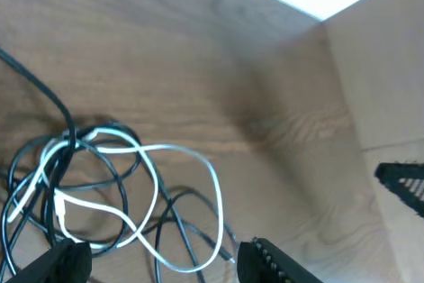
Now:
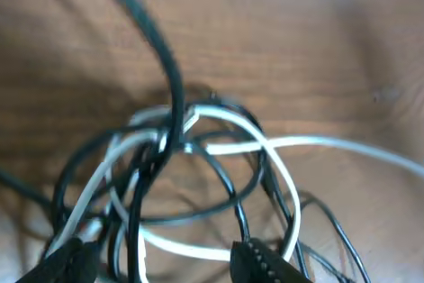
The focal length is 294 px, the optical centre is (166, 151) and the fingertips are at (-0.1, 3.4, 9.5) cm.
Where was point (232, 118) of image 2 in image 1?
[119, 134]
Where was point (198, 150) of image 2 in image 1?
[93, 150]
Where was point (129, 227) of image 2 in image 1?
[50, 190]
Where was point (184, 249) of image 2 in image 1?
[83, 203]
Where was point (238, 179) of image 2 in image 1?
[120, 168]
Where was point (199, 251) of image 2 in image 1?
[93, 204]
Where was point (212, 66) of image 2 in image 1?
[115, 104]
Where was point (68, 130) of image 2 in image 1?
[19, 140]
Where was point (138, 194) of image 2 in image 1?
[57, 172]
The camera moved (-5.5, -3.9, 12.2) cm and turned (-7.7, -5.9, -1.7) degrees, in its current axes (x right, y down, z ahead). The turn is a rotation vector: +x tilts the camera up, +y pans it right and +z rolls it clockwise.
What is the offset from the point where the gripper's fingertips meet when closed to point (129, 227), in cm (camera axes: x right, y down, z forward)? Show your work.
Match in image 1: (50, 190)
Lens distortion: small
With the camera's turn undone = (50, 190) rotated by (7.7, 5.9, 1.7) degrees = (84, 147)
Shift in y = 147 - 227 = -80 px
Pixels from centre = 147 - 151 = -4 px
Depth = (focal length * move down - pixels from centre * move ahead) / shift = (294 * (-3.9) - (-4) * 12.2) / (-80) = (-1146.6 - (-48.8)) / (-80) = -1097.8 / (-80) = 13.7 cm
Right of the camera = (x - centre x) * depth / focal length = (129 - 166) * 13.7 / 294 = -1.7 cm
Down from the camera = (y - centre y) * depth / focal length = (227 - 151) * 13.7 / 294 = 3.5 cm
From the fingertips = (right, down, depth) - fingertips = (-1.7, 3.5, 13.7) - (-0.1, 3.4, 9.5) = (-1.6, 0.1, 4.2) cm
Between the fingers? no
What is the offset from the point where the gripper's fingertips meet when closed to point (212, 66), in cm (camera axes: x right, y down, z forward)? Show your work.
Match in image 1: (115, 104)
Lens distortion: small
With the camera's turn undone = (115, 104) rotated by (7.7, 5.9, 1.7) degrees = (147, 62)
Shift in x = 147 - 212 = -65 px
Pixels from centre = 147 - 166 = -19 px
Depth = (focal length * move right - pixels from centre * move ahead) / shift = (294 * (-5.5) - (-19) * 12.2) / (-65) = (-1617 - (-231.8)) / (-65) = -1385.2 / (-65) = 21.3 cm
Right of the camera = (x - centre x) * depth / focal length = (212 - 166) * 21.3 / 294 = 3.3 cm
Down from the camera = (y - centre y) * depth / focal length = (66 - 151) * 21.3 / 294 = -6.2 cm
From the fingertips = (right, down, depth) - fingertips = (3.3, -6.2, 21.3) - (-0.1, 3.4, 9.5) = (3.4, -9.6, 11.8) cm
Between the fingers? no
